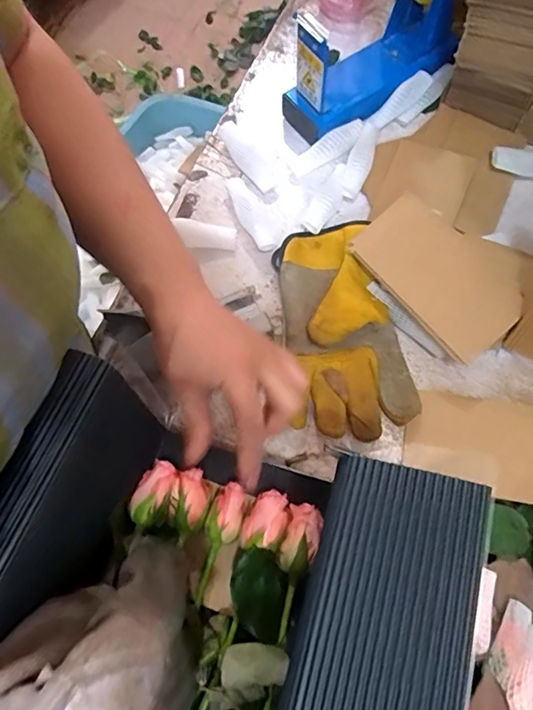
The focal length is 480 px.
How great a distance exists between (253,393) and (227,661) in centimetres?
15.5

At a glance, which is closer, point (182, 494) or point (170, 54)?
point (182, 494)

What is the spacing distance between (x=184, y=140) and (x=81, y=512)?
1063 millimetres

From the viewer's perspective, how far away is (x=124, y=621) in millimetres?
202

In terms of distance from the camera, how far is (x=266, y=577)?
0.338 m

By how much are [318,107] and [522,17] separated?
18.9 cm

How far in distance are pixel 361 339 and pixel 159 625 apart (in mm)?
274

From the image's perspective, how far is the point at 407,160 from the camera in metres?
0.477

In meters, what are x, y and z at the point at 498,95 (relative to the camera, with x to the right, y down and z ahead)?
(0.234, -0.262, 0.461)

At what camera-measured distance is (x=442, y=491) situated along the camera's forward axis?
18.6 centimetres

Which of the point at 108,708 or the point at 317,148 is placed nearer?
the point at 108,708

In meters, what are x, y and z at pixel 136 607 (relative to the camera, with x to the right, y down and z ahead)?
(-0.053, 0.105, 0.210)

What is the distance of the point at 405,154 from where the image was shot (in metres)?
0.481

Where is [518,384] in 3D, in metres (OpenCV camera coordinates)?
(0.221, 0.026, 0.413)

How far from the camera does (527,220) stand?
46.7cm

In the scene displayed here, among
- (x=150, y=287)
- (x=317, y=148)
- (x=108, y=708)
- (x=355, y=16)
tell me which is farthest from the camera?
(x=355, y=16)

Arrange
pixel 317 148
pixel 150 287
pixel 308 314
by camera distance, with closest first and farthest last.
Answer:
pixel 150 287 < pixel 308 314 < pixel 317 148

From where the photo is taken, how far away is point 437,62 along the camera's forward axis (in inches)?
19.99

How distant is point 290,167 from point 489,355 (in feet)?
0.888

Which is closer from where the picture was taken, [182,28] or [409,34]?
[409,34]

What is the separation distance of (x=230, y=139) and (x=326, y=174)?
0.108m

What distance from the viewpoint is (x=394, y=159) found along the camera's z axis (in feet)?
1.588

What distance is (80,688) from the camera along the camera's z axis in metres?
0.182
